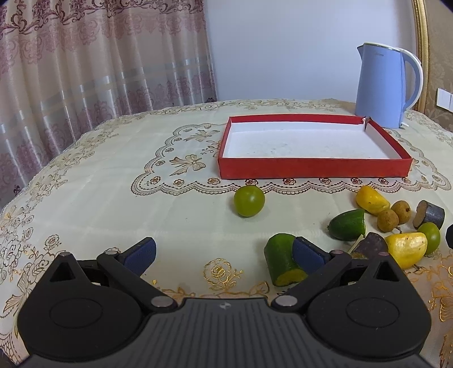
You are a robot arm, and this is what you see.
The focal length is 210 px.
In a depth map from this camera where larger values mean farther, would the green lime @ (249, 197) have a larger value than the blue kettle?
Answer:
no
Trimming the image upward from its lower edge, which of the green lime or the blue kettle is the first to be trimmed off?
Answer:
the green lime
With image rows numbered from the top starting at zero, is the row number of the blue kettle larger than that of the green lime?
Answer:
no
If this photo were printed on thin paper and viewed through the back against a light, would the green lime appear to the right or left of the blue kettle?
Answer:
right
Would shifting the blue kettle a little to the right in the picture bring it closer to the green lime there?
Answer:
no
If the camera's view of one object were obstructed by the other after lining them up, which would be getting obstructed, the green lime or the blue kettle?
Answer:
the blue kettle
